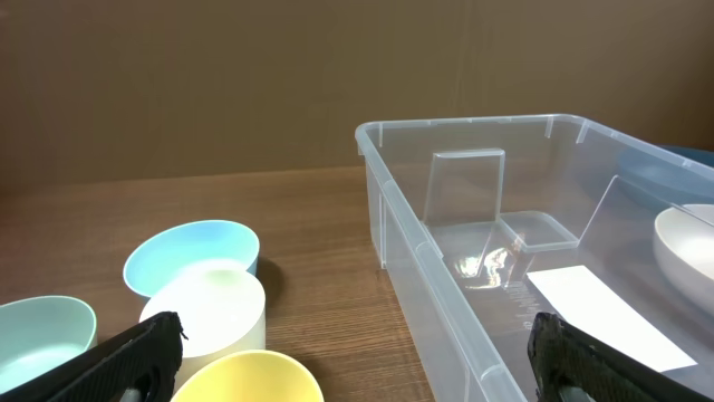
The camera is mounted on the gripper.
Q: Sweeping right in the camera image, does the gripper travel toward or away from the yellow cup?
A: Away from
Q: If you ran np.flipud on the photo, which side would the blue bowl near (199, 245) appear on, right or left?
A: Left
